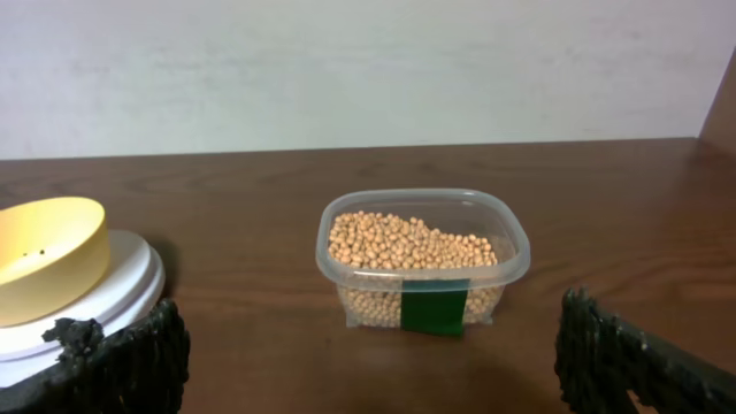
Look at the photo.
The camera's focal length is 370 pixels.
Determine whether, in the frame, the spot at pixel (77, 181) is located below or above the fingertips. Above.
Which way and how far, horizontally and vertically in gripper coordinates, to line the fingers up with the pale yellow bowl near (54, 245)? Left by 272 mm, then down by 95 mm.
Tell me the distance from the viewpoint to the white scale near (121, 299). Roughly 285 mm.
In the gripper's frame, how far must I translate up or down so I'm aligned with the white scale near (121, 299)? Down by 114 mm.
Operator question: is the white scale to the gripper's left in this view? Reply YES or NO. YES.
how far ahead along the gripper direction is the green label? Roughly 141 mm.
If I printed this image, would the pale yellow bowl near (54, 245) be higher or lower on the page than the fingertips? Higher.
